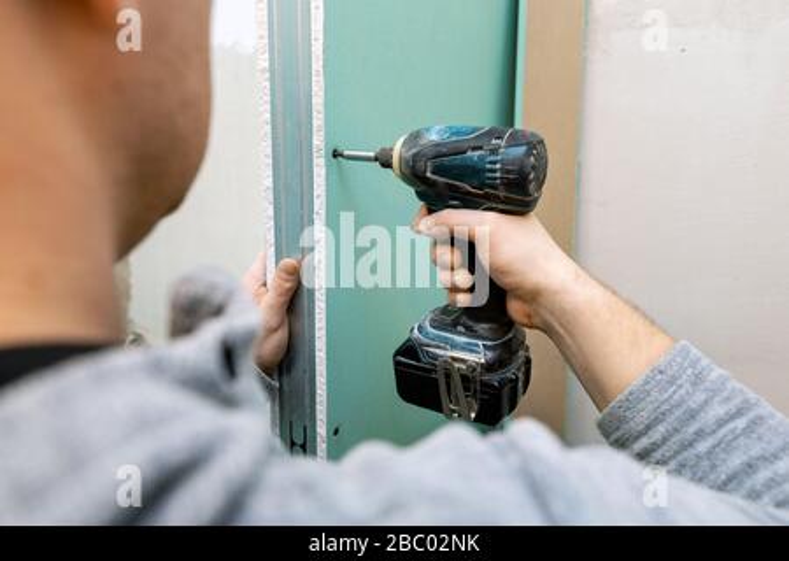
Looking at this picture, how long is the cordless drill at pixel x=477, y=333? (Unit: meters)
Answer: ~0.235 m
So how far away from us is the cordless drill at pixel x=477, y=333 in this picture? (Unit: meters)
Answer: ~0.747 m
